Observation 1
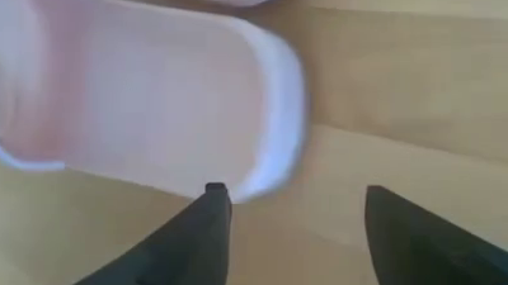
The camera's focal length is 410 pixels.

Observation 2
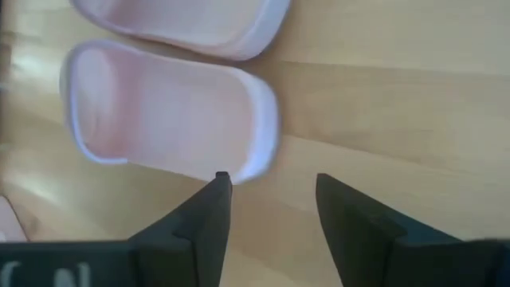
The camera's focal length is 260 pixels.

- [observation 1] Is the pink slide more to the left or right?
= left
